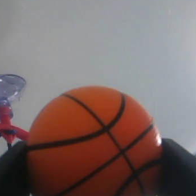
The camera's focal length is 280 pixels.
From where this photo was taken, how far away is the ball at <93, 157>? 89 mm or so.
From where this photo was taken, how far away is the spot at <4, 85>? 169 mm or so.
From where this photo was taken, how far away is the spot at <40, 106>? 217 mm or so.
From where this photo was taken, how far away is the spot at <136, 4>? 185 mm or so.
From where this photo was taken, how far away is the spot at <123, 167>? 90 mm or so.
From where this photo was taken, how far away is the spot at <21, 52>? 159 mm or so.
